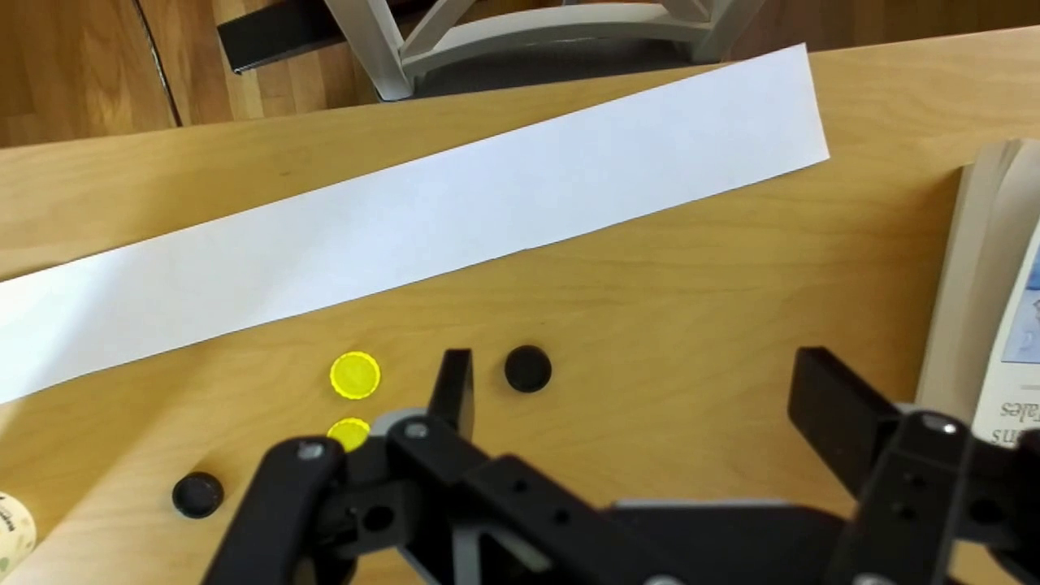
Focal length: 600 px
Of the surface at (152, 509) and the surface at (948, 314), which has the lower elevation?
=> the surface at (152, 509)
